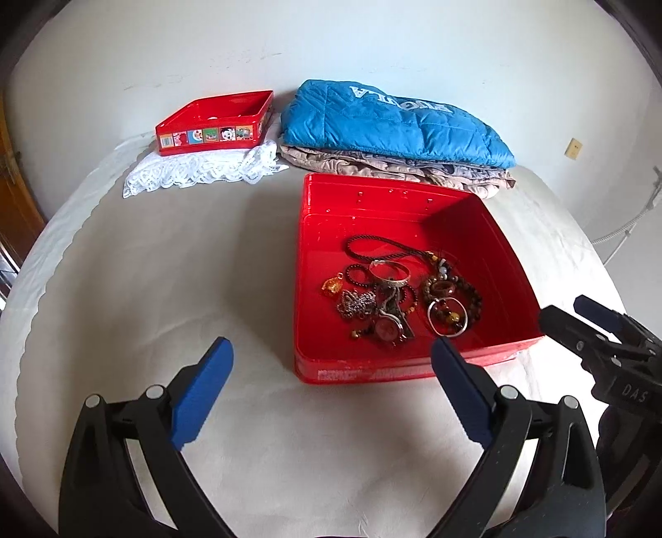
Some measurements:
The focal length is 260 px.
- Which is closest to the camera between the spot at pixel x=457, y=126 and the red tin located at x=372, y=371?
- The red tin located at x=372, y=371 is closer.
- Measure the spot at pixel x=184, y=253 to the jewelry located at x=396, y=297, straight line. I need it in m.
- 0.260 m
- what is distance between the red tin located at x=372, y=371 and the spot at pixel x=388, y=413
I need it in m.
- 0.057 m
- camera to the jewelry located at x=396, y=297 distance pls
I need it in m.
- Depth: 0.256 m.
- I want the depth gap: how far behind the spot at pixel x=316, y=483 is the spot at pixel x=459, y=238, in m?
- It's 0.194 m farther away.
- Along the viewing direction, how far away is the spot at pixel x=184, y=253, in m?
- It's about 0.282 m away.
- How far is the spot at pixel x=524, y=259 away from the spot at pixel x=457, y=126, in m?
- approx 0.279 m
